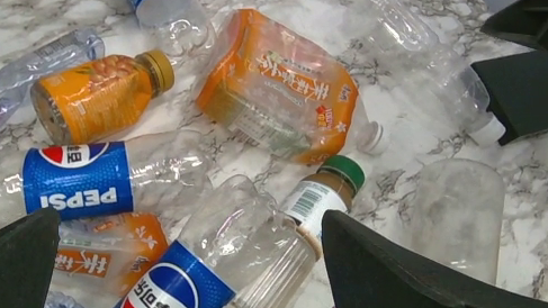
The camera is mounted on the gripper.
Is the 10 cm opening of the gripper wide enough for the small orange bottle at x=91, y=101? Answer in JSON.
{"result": true}
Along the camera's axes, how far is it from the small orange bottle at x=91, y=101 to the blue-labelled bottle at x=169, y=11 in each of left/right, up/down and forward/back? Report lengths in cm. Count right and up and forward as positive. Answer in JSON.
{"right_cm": 5.5, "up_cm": 9.0, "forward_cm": 5.6}
